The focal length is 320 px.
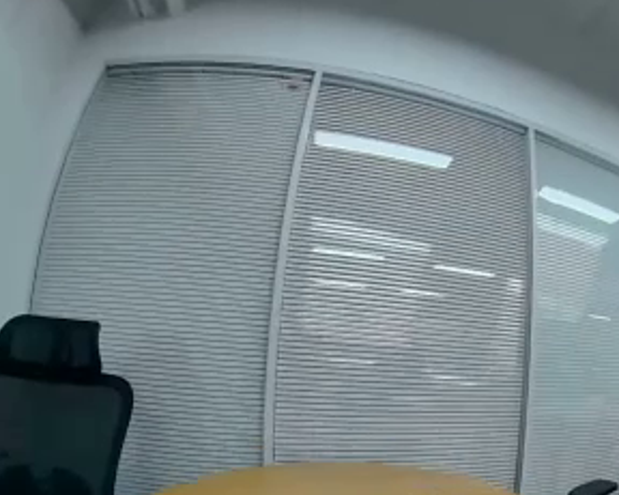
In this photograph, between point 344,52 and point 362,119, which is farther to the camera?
point 344,52

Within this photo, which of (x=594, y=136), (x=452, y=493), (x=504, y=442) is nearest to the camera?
(x=452, y=493)

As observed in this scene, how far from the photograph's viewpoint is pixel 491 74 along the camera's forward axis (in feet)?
5.346

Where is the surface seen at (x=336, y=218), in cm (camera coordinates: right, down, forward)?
(10.5, -11.8, 136.7)

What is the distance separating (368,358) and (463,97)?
4.432 feet

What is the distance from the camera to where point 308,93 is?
1.578 m

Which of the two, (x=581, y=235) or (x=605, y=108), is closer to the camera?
(x=581, y=235)

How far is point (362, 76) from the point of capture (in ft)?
5.118

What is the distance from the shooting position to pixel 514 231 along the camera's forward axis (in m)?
1.331

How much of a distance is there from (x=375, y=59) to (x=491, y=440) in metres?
1.920

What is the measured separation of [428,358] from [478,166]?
0.947m

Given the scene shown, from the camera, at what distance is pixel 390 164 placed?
1.439 meters

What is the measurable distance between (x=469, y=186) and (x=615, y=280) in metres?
0.987

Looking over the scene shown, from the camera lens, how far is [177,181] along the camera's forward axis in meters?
1.456

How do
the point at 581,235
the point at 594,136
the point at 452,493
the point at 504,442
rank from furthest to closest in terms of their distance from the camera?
the point at 594,136, the point at 581,235, the point at 504,442, the point at 452,493

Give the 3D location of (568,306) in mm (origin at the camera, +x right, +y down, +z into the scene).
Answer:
(1211, 224, 1199)

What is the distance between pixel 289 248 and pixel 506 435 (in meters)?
1.217

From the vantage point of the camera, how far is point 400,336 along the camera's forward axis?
3.957ft

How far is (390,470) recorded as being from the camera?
34.71 inches

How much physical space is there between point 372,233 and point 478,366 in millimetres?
717

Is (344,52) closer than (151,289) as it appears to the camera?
No

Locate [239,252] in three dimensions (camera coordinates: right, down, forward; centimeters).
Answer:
(-27.0, 1.7, 134.6)

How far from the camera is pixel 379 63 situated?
5.336 feet
